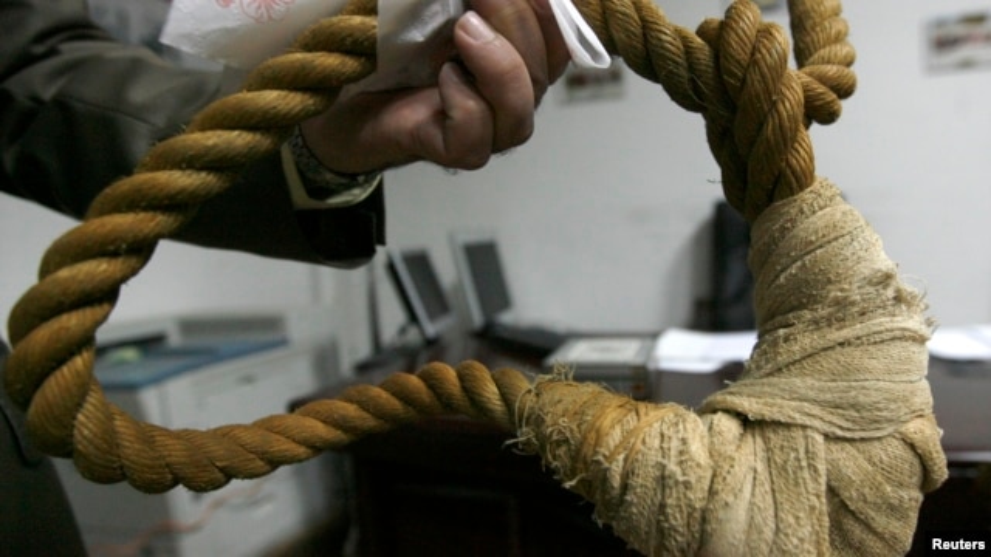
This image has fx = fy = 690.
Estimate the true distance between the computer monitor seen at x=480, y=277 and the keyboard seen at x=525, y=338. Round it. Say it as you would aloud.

Thirty-five centimetres.

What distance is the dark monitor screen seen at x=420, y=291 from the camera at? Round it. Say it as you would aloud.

Two hundred six centimetres.

